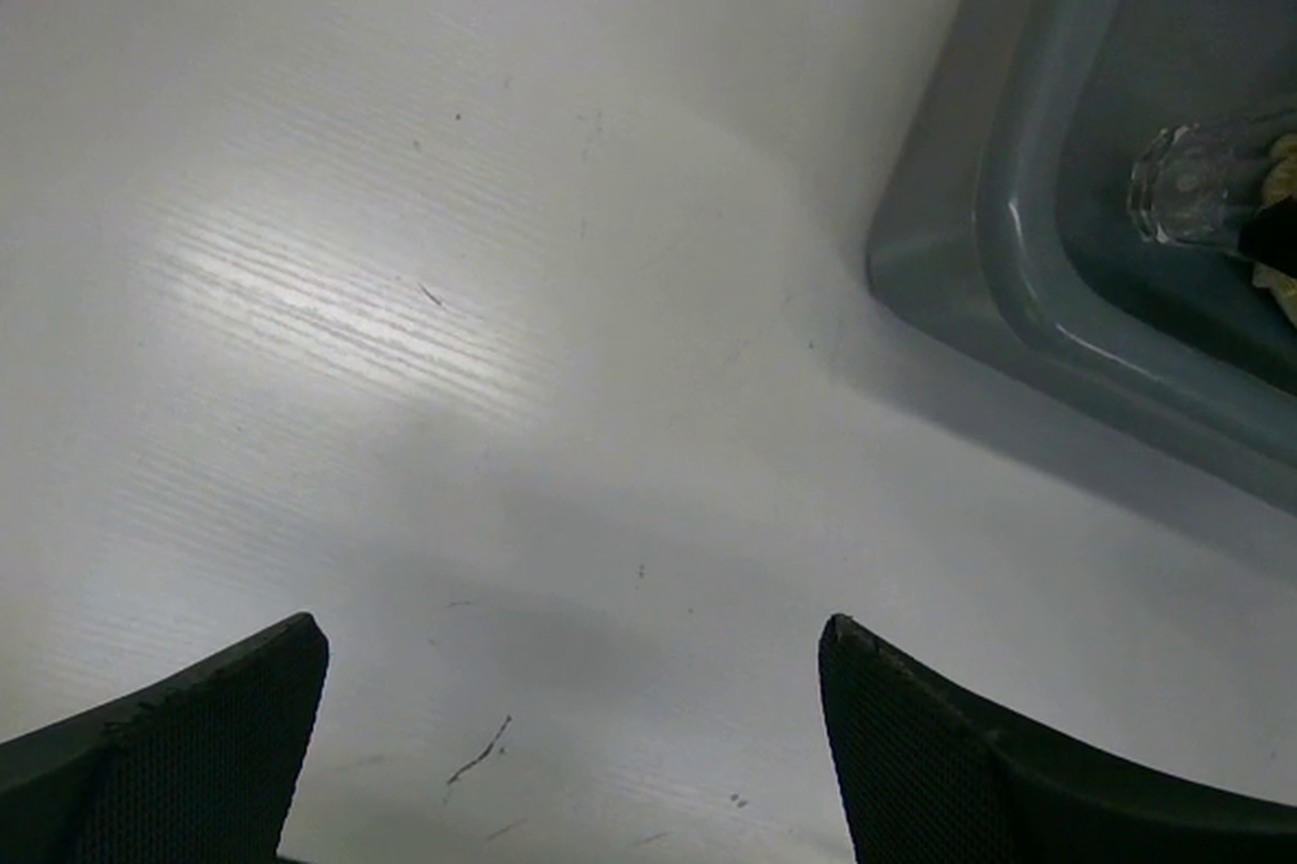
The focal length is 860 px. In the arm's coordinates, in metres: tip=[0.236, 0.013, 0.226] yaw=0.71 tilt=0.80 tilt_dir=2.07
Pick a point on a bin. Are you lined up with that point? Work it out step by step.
Bin: pixel (993, 240)
Where the gripper would land if lowered vertically: (481, 517)
Gap right in the image ≈ 0.129 m
Gap up in the image ≈ 0.087 m
Image right, in the arm's axes = (cos(yaw), sin(yaw)) = (cos(0.71), sin(0.71)) = (0.758, 0.652)
Image up, in the arm's axes = (-sin(yaw), cos(yaw)) = (-0.652, 0.758)
Move = gap right * image right + gap up * image up = 0.129 * (0.758, 0.652) + 0.087 * (-0.652, 0.758) = (0.041, 0.150) m
Target = tip + move = (0.236, 0.013) + (0.041, 0.150) = (0.277, 0.163) m
Length of the move = sqrt(0.041^2 + 0.150^2) = 0.156 m
Lined up (within 0.02 m)? 0.156 >= 0.02, so no
